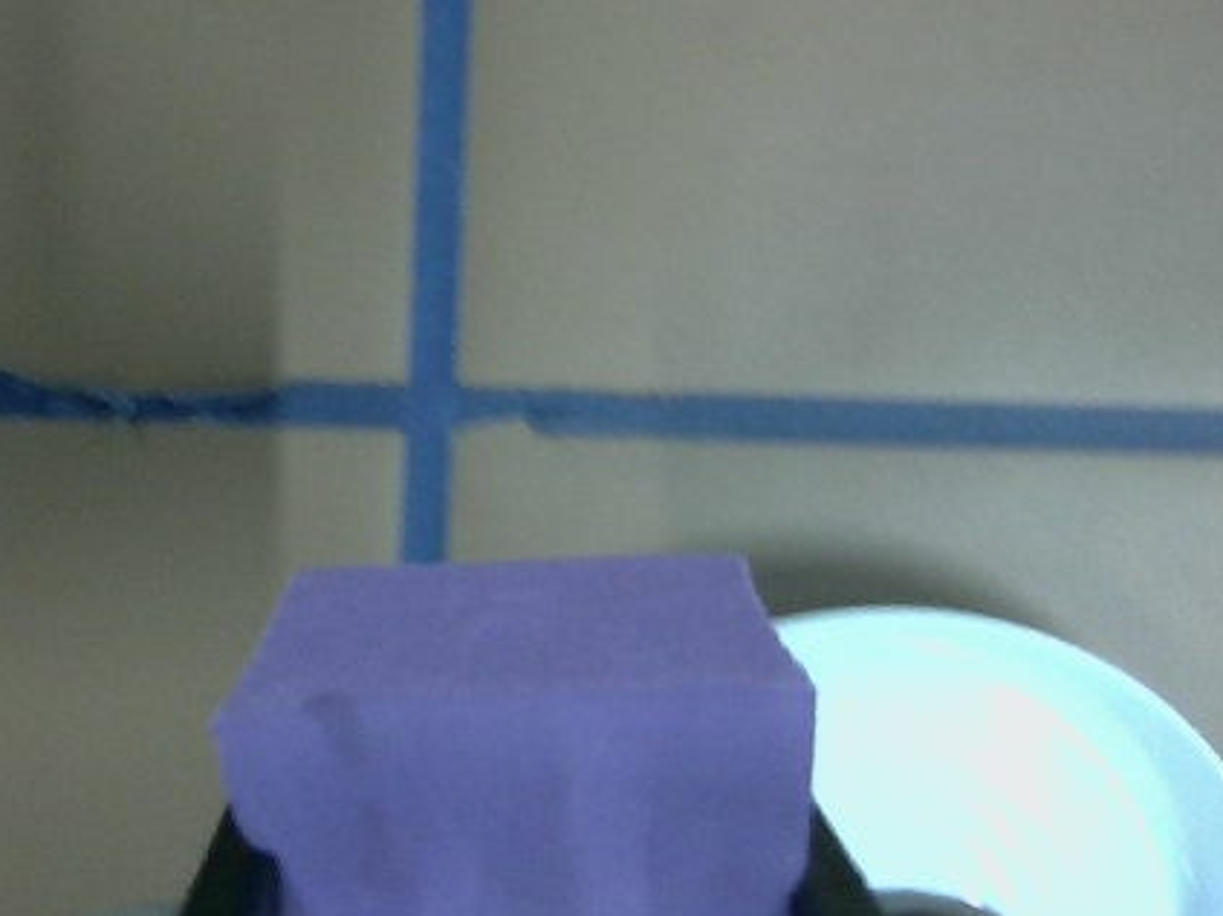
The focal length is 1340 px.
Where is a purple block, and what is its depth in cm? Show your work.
Location: (516, 775)
Edge pixels: (229, 794), (808, 794)
Size in the image = 808 - 229 = 579 px
Physical size ≈ 5.4 cm
Distance from the camera = focal length × physical size / size in the image = 1340 × 5.4 / 579 = 12.5 cm
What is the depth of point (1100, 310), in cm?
27.5
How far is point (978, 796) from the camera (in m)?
0.28
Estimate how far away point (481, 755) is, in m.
0.12
